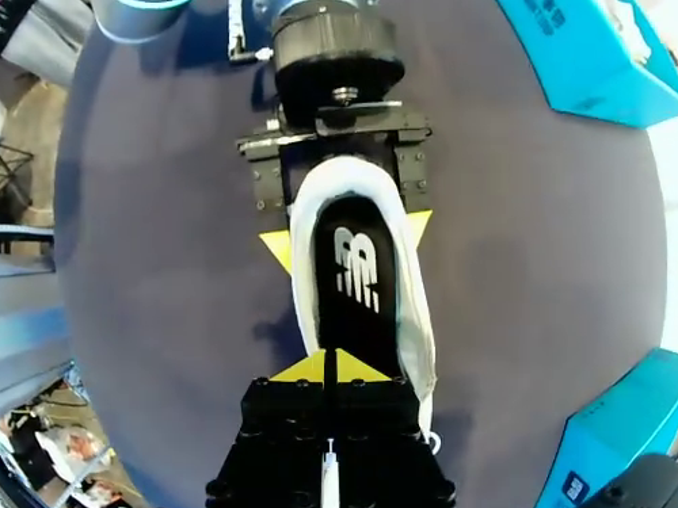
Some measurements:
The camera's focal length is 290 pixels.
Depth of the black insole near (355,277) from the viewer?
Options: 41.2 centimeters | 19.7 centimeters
19.7 centimeters

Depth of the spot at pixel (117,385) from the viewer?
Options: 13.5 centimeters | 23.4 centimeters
23.4 centimeters

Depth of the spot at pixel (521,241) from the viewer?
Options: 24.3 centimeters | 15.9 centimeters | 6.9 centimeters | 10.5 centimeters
24.3 centimeters

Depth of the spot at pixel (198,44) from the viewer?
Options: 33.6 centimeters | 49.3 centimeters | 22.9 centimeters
22.9 centimeters

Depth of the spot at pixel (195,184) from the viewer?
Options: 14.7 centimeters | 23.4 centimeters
23.4 centimeters

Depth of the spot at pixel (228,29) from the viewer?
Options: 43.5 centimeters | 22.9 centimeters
22.9 centimeters

